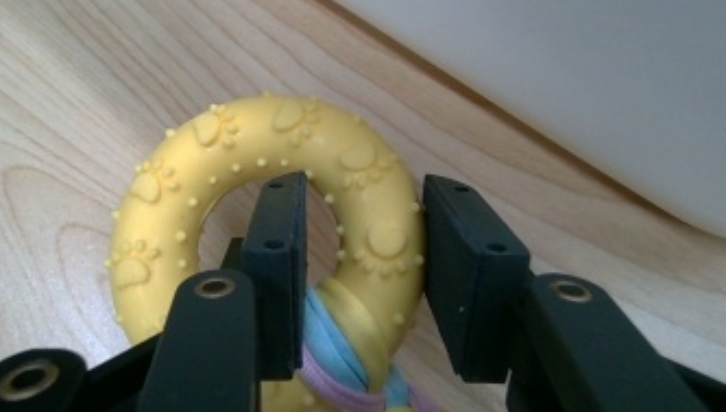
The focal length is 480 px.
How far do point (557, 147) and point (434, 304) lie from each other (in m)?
0.079

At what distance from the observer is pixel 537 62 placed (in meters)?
0.120

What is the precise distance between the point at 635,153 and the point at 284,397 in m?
0.103

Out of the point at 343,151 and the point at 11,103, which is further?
the point at 11,103

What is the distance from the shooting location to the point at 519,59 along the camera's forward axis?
0.402 ft

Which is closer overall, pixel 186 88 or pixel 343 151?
pixel 343 151

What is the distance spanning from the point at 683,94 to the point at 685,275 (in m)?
0.058

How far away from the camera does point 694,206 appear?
0.408 ft

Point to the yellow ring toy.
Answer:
[195,199]

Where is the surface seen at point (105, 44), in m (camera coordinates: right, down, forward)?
(-0.091, -0.057, 0.159)

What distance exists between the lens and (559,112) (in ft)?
0.425

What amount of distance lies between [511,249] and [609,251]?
77mm

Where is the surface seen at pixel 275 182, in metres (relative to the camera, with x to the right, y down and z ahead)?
(-0.018, -0.005, 0.096)

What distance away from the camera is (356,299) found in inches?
3.55

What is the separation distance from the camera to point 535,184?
14.4 cm

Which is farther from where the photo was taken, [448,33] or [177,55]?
[177,55]

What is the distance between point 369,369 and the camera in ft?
0.281

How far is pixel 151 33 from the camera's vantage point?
0.161 metres
